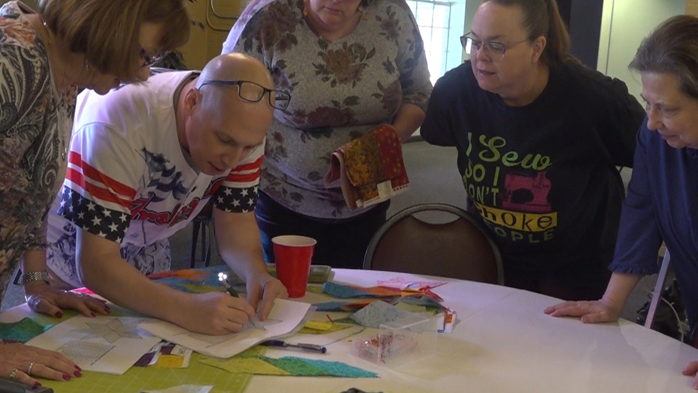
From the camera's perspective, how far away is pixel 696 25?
132cm

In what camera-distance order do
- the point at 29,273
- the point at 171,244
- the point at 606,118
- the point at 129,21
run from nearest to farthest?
1. the point at 129,21
2. the point at 29,273
3. the point at 606,118
4. the point at 171,244

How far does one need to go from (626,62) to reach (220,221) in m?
7.71

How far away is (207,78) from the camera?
1688 millimetres

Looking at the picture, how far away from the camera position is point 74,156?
65.2 inches

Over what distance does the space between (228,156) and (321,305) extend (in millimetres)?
383

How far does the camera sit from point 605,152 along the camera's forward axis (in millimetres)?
2189

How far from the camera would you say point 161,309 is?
1.59 meters

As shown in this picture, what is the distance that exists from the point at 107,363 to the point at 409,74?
1.44m

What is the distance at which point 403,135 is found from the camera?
2.45 m

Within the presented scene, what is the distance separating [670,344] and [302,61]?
124 centimetres

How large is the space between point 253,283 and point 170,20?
61 centimetres

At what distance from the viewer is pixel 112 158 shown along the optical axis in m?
1.63

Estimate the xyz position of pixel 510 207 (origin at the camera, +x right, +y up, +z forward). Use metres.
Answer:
(0.44, -0.03, 2.21)

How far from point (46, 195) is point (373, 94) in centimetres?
113

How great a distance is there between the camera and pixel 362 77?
237cm

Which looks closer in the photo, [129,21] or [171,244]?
[129,21]

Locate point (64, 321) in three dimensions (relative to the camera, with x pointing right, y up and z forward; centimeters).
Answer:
(-56, -25, 160)

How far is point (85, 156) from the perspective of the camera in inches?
64.4

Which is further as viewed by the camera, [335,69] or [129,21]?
[335,69]

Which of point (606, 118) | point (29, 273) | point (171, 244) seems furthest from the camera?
point (171, 244)

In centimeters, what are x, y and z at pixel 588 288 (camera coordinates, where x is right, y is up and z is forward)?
(66, -26, 227)

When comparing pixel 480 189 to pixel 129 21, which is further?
pixel 480 189
